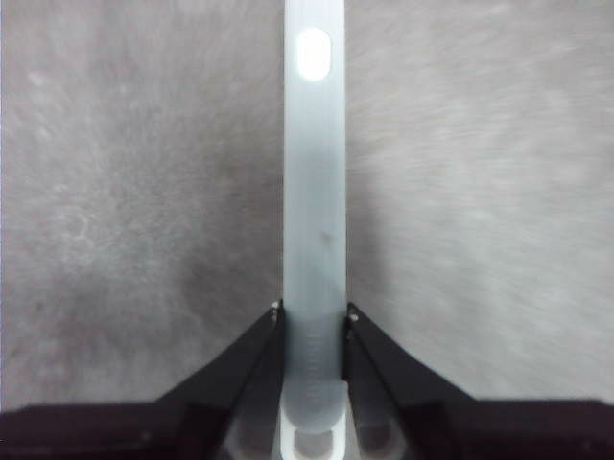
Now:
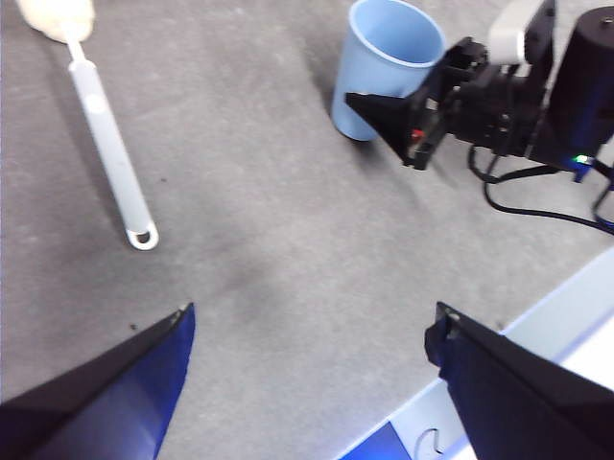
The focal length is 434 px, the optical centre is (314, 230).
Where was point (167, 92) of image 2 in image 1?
[353, 134]
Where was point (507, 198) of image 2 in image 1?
out of view
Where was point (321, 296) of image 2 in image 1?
out of view
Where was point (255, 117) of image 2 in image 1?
[490, 204]
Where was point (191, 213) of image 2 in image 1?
hidden
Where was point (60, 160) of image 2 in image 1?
[156, 226]
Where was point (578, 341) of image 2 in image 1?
out of view
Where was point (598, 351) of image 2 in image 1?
out of view
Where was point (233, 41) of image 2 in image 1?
[481, 60]
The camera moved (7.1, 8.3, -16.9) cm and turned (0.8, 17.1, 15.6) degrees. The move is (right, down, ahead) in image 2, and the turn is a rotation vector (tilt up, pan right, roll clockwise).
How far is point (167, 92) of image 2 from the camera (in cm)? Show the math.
Same point in image 1: (353, 134)
Lens distortion: small
Without the rotation = (353, 134) rotated by (-0.8, -17.1, -15.6) degrees = (196, 149)
Disparity in y = 149 - 92 = 57 px
Pixels from centre = 149 - 230 = -81 px
Depth = (focal length * move down - pixels from centre * move ahead) / disparity = (434 * 8.3 - (-81) * (-16.9)) / 57 = (3602.2 - 1368.9) / 57 = 2233.3 / 57 = 39.2 cm
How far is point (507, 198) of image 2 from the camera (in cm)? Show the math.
Same point in image 1: out of view, so can't triangulate
Depth by eye: about 47.9 cm
